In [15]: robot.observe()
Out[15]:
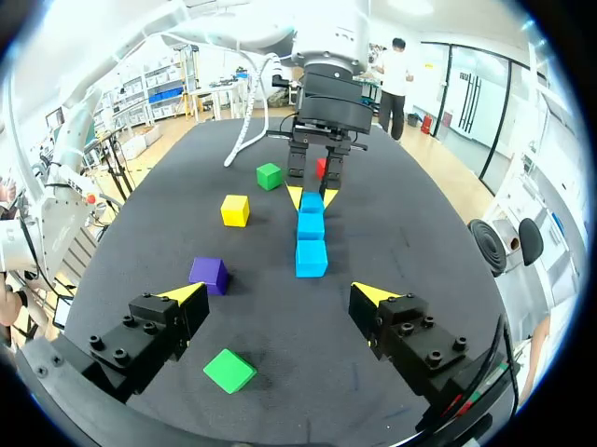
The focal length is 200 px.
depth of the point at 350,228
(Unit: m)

0.265m

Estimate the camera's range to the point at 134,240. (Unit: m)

0.235m

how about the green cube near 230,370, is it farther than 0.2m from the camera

no

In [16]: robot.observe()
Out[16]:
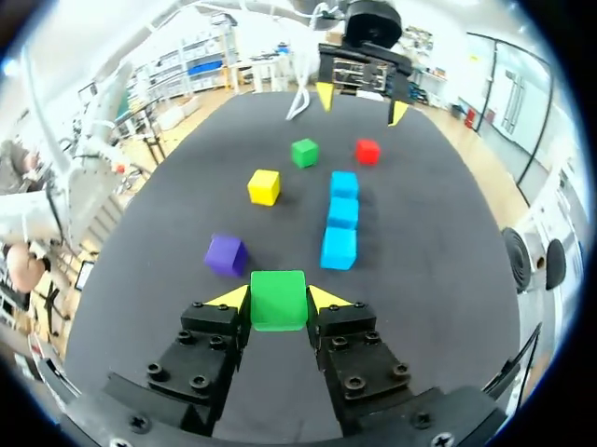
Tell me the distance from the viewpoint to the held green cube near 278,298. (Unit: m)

0.094m

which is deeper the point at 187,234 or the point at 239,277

the point at 187,234

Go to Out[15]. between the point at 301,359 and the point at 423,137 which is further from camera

the point at 423,137

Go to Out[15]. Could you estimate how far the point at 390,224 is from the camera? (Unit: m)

0.271m

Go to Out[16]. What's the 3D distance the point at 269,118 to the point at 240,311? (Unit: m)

0.440m

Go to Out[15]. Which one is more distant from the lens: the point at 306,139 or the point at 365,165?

the point at 365,165

